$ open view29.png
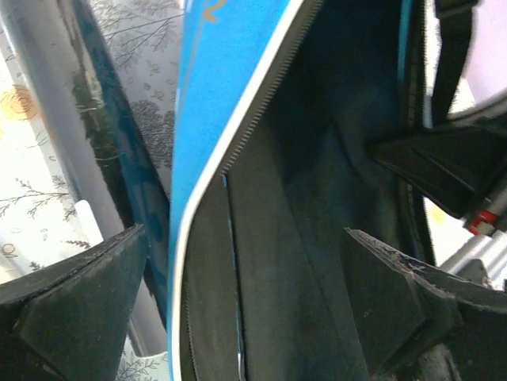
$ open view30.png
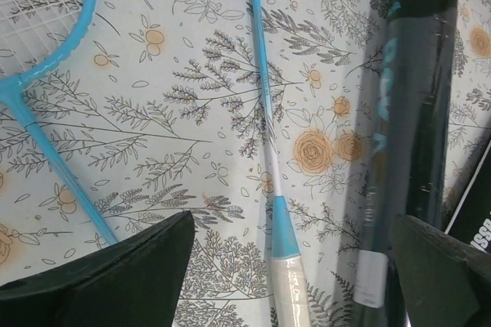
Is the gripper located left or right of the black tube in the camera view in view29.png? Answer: Right
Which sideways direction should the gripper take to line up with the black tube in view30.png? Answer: Right
